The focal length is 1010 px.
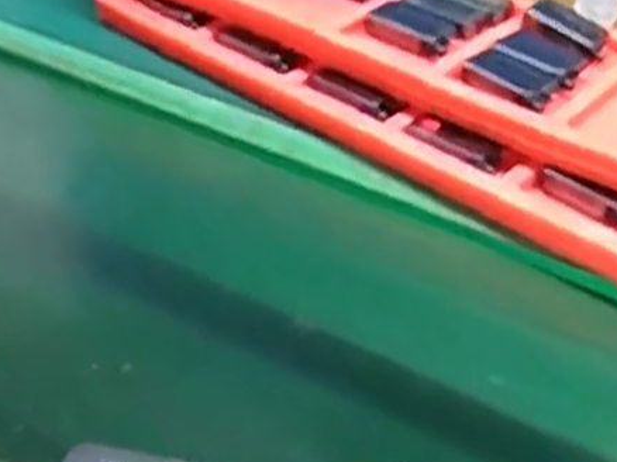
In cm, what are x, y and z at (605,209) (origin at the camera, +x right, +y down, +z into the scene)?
(21.6, -1.5, 75.5)

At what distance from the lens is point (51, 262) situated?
71.2cm

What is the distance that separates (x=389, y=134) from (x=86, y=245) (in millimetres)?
271

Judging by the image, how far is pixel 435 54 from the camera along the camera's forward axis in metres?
0.882

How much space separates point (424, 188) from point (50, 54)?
357mm

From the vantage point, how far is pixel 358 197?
2.558 feet

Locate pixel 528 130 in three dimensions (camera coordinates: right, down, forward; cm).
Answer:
(16.6, -7.5, 78.5)

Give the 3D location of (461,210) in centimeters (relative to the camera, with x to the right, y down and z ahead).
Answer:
(11.4, -1.4, 77.2)

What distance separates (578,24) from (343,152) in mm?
272

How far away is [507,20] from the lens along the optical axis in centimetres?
94.8

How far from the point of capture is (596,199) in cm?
76.0

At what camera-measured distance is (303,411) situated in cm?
66.4

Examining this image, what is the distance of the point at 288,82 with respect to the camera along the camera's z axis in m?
0.894

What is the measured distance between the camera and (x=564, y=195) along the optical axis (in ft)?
2.526

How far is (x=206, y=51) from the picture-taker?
93.4cm
